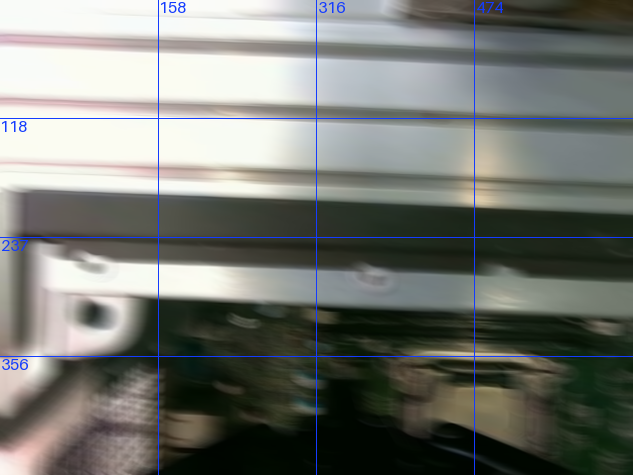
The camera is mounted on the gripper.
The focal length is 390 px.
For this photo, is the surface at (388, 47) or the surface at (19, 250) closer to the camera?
surface at (19, 250)
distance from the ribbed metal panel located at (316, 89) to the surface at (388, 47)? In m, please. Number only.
0.052
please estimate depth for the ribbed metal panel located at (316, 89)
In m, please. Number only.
0.241
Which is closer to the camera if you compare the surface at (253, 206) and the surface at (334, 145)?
surface at (253, 206)
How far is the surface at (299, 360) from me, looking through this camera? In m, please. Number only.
0.218
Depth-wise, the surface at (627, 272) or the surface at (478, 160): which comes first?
surface at (627, 272)
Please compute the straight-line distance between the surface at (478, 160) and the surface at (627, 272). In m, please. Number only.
0.187
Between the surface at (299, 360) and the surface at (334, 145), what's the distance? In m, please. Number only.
0.128
